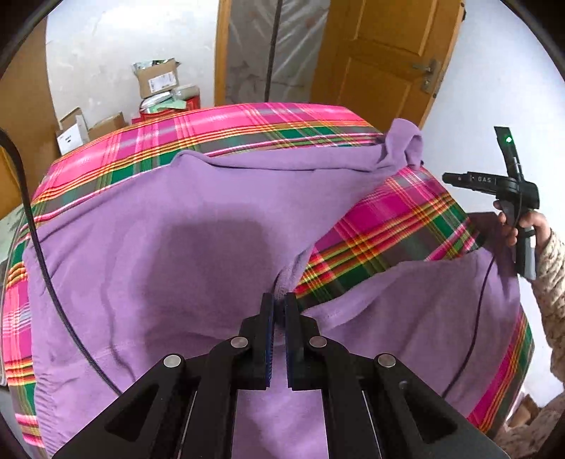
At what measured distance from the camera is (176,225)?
0.179 metres

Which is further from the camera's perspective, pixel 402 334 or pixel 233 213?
pixel 233 213

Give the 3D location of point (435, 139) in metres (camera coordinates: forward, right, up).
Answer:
(0.915, 0.881, 0.591)

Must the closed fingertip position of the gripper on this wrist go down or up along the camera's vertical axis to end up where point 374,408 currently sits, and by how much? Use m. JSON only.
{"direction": "down", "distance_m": 0.020}

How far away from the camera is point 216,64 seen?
83.4 cm

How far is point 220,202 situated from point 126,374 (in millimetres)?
171

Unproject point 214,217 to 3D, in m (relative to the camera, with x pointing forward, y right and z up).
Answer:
(0.189, -0.060, 0.023)

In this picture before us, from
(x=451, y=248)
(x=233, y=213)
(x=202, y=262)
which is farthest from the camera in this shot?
(x=451, y=248)

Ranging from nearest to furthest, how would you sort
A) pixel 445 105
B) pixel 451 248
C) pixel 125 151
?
pixel 451 248
pixel 125 151
pixel 445 105

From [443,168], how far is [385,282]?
1.214m

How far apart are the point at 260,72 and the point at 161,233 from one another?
5.213 ft

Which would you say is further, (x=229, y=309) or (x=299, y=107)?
(x=299, y=107)

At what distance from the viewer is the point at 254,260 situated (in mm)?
169

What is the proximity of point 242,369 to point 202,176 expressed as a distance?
8.21 inches

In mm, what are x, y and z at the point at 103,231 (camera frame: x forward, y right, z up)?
(162, -176, 12)

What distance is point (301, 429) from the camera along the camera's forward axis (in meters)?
0.100

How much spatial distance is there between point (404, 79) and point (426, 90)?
14.7cm

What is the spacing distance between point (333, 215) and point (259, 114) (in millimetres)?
295

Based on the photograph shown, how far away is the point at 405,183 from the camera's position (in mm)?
311

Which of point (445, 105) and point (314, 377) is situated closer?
point (314, 377)

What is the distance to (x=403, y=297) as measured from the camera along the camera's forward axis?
16.7 cm

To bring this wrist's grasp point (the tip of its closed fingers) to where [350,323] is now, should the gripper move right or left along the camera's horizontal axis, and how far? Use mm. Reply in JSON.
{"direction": "right", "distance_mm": 52}

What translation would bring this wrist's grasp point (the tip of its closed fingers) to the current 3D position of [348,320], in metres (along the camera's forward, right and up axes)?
(0.018, 0.050, -0.022)

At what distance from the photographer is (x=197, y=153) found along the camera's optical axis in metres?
0.242

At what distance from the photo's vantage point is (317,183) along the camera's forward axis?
23.5 cm

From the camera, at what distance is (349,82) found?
1.066 m

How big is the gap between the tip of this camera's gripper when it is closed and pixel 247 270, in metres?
0.045
